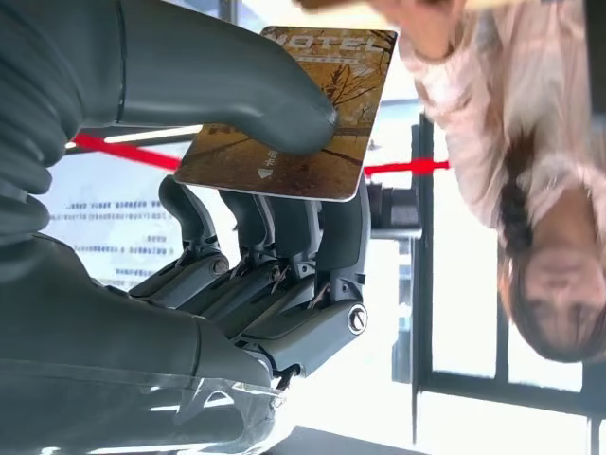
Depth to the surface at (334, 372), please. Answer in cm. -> I'd estimate 356.7 cm.
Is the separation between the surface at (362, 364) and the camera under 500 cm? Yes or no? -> Yes.
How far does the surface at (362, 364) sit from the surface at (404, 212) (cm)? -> That's roughly 267.4 cm.
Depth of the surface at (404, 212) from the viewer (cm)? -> It's roughly 110.4 cm from the lens.
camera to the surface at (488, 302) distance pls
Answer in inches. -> Roughly 124.0 in.
